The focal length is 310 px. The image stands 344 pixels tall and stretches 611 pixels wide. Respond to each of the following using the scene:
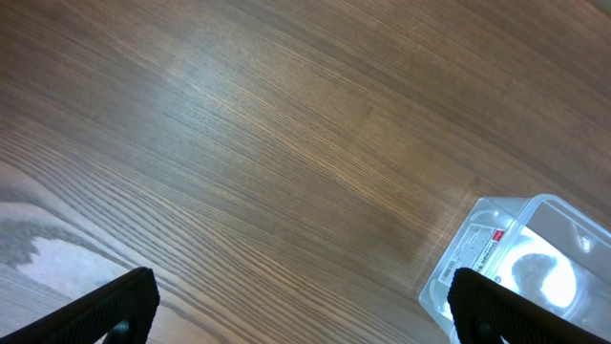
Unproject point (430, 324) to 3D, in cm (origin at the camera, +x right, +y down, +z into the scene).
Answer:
(16.0, 19.4, 39.6)

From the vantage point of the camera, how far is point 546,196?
0.308m

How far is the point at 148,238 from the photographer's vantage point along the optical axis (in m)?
0.360

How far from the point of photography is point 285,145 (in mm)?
374

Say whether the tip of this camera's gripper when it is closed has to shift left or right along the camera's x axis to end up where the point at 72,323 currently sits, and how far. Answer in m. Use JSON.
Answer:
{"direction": "left", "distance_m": 0.046}

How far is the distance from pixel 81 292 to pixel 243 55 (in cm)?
33.3

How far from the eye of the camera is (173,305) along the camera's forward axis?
1.193ft

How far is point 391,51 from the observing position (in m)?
0.387

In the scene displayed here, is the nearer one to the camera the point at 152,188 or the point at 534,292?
the point at 152,188

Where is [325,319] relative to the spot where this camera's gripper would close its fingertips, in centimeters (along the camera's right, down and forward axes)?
(2.4, 14.7, 28.7)

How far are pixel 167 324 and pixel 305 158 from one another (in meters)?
0.256

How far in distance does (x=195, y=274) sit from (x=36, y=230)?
18.3 cm

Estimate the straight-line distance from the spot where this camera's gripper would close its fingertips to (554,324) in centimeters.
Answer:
6.1

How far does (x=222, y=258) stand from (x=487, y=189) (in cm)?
34.7

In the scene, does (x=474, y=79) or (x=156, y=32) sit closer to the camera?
(x=156, y=32)

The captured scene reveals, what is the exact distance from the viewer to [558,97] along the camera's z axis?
41.1cm

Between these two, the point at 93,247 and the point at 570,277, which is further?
the point at 570,277

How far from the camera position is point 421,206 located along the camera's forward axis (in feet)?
1.290

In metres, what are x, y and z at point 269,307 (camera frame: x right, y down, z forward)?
(-0.044, 0.162, 0.375)

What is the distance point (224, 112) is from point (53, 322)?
0.326 m

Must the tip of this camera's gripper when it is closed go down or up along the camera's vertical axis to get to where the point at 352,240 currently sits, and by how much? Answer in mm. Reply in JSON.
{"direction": "down", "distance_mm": 49}

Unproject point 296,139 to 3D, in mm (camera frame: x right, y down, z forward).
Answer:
(-12, -42, 376)

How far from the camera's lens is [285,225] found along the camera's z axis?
0.376m

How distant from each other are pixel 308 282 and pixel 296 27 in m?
0.311

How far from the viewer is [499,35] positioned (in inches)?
15.79
